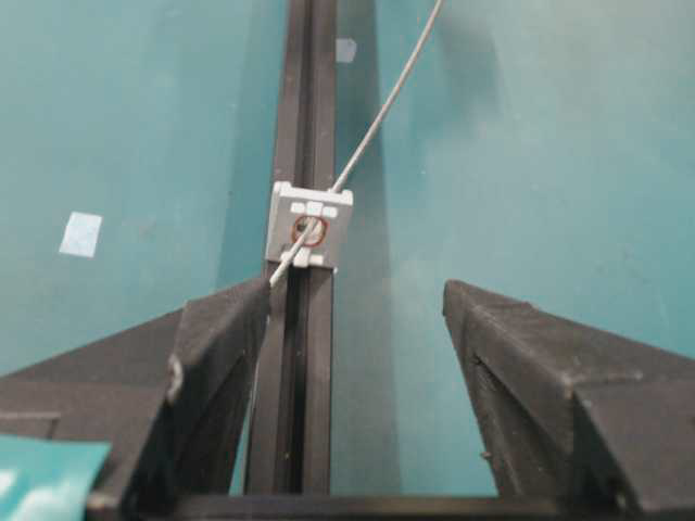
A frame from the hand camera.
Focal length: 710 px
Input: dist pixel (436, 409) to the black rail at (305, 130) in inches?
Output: approximately 4in
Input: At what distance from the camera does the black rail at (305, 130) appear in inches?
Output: approximately 9in
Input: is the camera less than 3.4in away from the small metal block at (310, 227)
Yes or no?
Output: no
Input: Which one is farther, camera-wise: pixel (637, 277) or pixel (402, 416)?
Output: pixel (637, 277)
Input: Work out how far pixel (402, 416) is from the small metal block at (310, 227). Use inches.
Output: approximately 3in
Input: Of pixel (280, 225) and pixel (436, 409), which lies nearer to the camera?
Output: pixel (280, 225)
